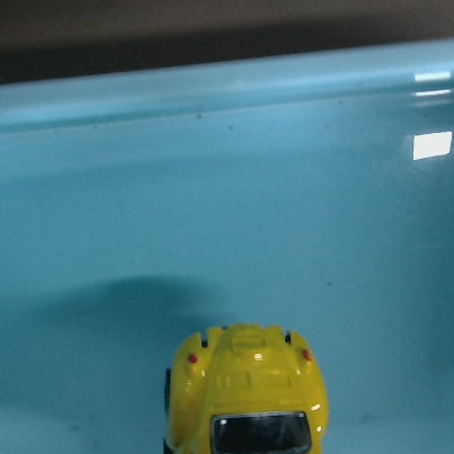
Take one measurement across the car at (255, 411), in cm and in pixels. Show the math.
True size ≈ 4.2 cm
Edge pixels: (166, 411), (328, 411)
Size in the image = 328 - 166 = 162 px
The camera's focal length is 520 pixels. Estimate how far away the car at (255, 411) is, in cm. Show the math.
Distance = focal length * true size / size in the image = 520 * 4.2 / 162 = 13.5 cm
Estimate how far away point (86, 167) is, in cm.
18.1
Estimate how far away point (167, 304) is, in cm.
19.4
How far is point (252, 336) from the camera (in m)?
0.141
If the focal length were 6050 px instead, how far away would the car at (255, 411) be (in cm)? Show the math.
Distance = focal length * true size / size in the image = 6050 * 4.2 / 162 = 156.9 cm
